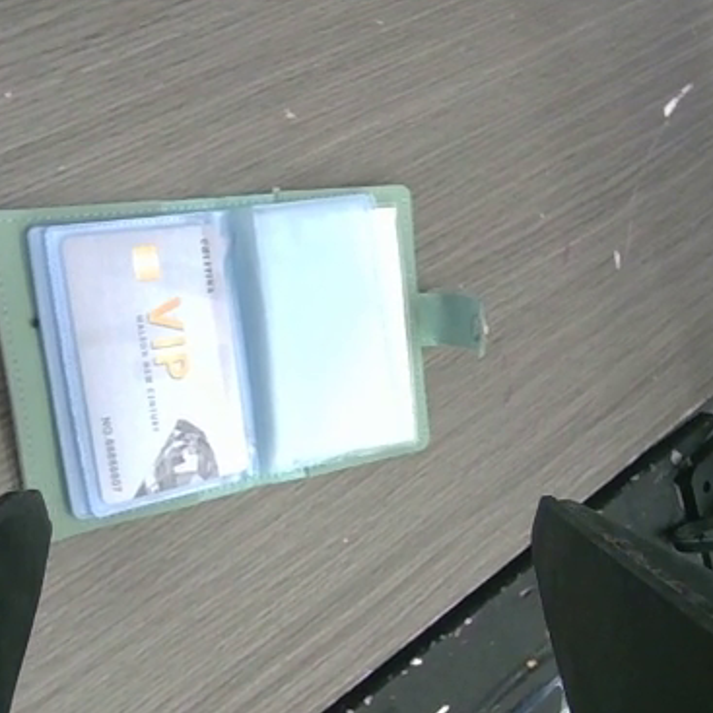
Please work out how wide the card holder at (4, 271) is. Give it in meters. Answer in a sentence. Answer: To fit around the card holder at (4, 271), the fingers should spread 0.10 meters.
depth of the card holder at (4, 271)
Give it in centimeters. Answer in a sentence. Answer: The camera is separated from the card holder at (4, 271) by 26 centimeters.
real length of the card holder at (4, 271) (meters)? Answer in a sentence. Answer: Along its longest axis, the card holder at (4, 271) measures 0.17 meters.
